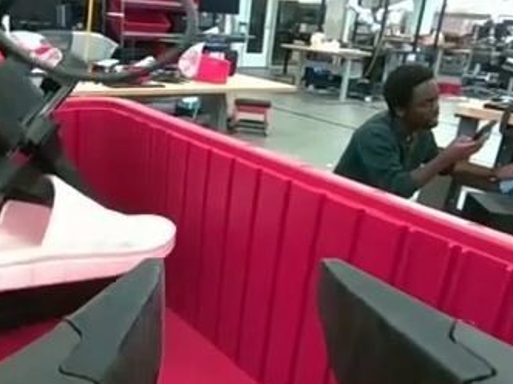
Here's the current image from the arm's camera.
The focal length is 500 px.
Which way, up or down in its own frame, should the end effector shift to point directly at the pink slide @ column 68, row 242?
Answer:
down
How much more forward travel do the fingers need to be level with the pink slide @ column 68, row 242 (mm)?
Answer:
244
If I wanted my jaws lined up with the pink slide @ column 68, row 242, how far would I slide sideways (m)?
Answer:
0.105 to the left
